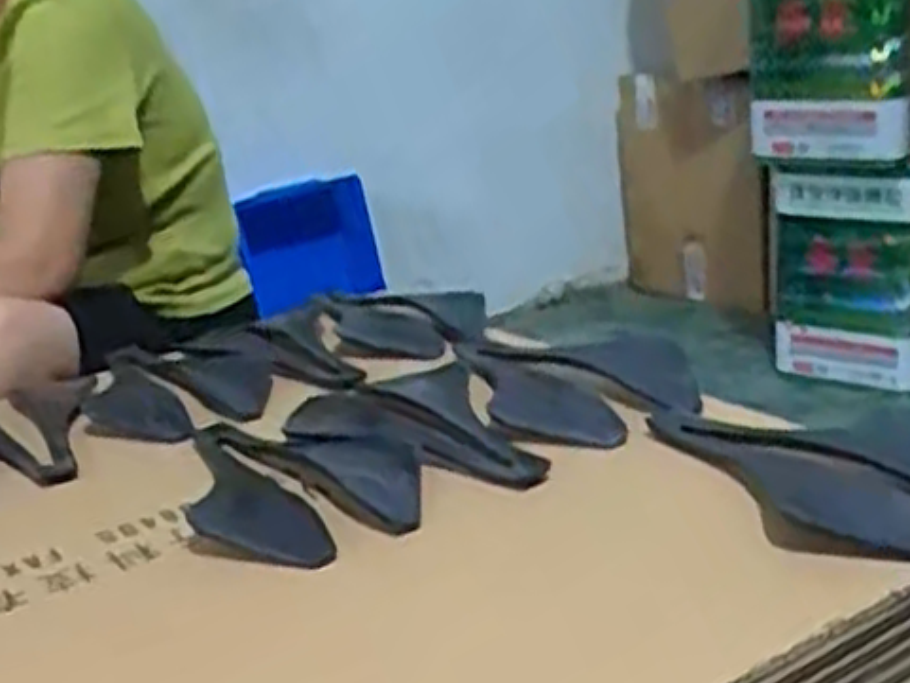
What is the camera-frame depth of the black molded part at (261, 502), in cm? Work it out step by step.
Opposite edges: (195, 448), (336, 549)
Physical span across the line of sight ≈ 10.3 cm
Span in pixels = √((336 - 195)² + (549 - 448)²) = 173 px
Focal length ≈ 1260 px
Distance = focal length × physical span / span in pixels = 1260 × 10.3 / 173 = 75.0 cm
